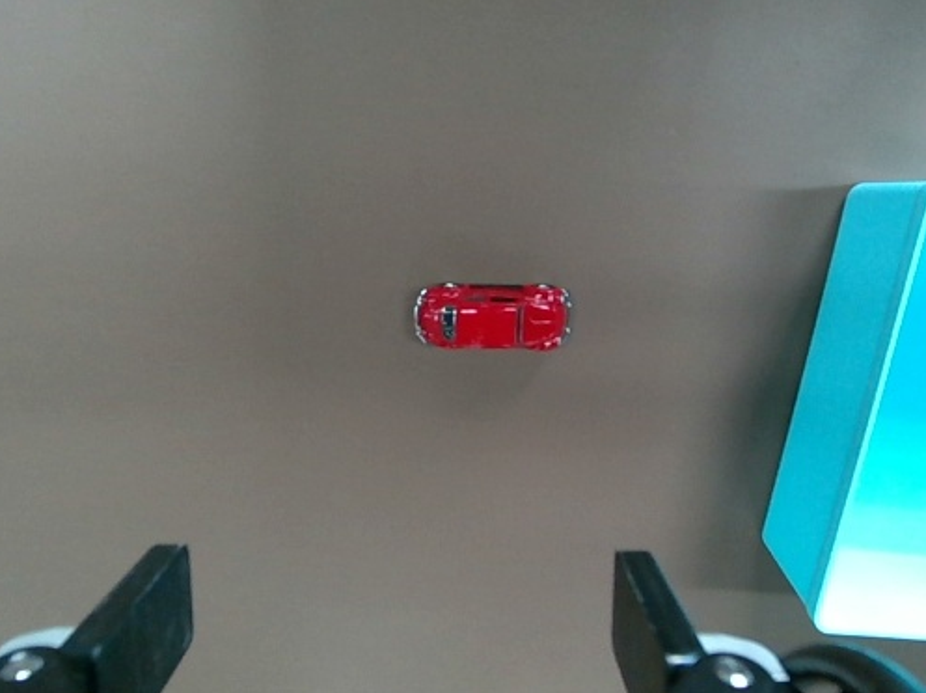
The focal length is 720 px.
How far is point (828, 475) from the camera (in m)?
0.505
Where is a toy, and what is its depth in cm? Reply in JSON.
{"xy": [492, 317], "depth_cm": 50.4}
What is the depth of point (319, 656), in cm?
59.2
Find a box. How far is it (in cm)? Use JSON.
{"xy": [861, 373], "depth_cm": 47.9}
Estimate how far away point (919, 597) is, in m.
0.554
